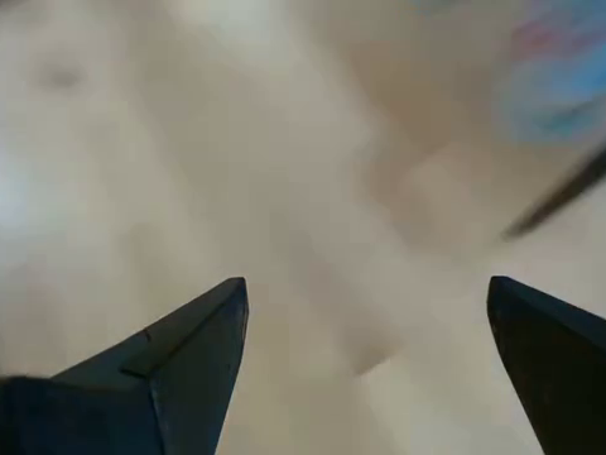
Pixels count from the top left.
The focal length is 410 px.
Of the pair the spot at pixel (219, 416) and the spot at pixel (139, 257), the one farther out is the spot at pixel (139, 257).
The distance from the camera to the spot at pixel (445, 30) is 39.4 cm.
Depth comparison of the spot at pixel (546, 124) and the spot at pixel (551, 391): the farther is the spot at pixel (546, 124).
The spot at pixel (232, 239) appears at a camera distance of 40.3 cm.
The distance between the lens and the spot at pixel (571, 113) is 34.6 cm.
